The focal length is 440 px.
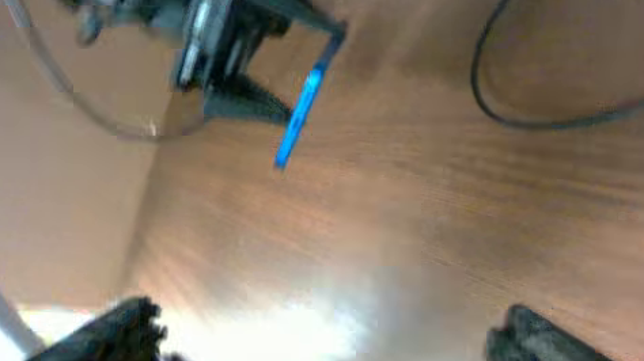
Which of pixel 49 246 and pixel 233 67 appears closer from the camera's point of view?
pixel 233 67

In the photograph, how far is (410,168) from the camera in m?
0.371

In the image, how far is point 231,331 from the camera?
532 mm

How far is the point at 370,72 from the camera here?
0.443 meters

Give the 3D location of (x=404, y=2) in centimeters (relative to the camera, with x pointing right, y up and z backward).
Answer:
(8.2, 17.7, -42.8)

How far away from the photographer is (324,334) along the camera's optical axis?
40.8 centimetres

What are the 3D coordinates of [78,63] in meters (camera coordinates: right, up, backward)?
(-0.473, 0.229, -0.850)

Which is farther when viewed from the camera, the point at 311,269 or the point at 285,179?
the point at 285,179

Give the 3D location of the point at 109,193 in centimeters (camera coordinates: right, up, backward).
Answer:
(-43.9, -2.6, -91.9)

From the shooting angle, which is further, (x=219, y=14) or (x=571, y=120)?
(x=219, y=14)

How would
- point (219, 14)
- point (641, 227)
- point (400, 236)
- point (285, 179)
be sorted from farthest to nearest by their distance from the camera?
point (285, 179) > point (400, 236) > point (219, 14) > point (641, 227)

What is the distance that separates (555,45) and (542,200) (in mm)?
108

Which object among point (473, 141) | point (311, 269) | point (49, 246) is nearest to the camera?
point (473, 141)

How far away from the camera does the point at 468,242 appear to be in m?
0.314

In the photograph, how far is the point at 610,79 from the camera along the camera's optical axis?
262 mm

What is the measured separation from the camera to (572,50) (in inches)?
11.21

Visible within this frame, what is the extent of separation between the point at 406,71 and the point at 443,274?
0.187 meters

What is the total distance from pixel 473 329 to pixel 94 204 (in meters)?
0.833

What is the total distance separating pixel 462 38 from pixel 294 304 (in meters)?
0.298

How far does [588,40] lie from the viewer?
0.277m

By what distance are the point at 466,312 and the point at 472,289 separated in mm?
16

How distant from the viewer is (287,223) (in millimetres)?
495

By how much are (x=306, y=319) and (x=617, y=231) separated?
0.927ft
